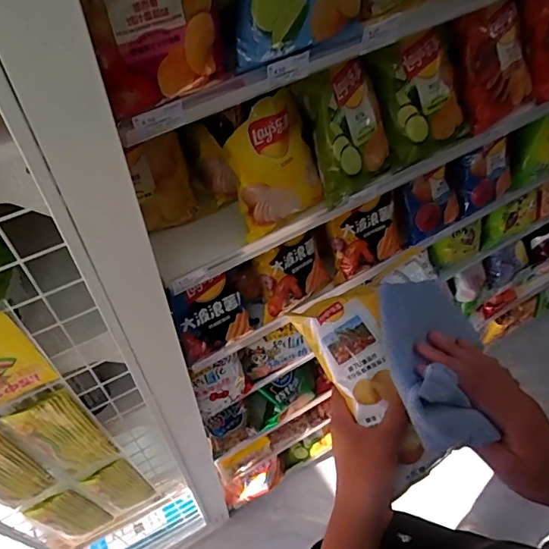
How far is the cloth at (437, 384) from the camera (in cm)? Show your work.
Opposite edges: (405, 280), (442, 454)
True size ≈ 16.9 cm
Size in pixels = √((442 - 405)² + (454 - 280)²) = 178 px
Focal length ≈ 460 px
Depth = focal length × true size / size in pixels = 460 × 16.9 / 178 = 43.7 cm
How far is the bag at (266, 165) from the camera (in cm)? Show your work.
Opposite edges: (257, 100), (290, 221)
True size ≈ 16.6 cm
Size in pixels = √((290 - 257)² + (221 - 100)²) = 125 px
Depth = focal length × true size / size in pixels = 460 × 16.6 / 125 = 61.1 cm
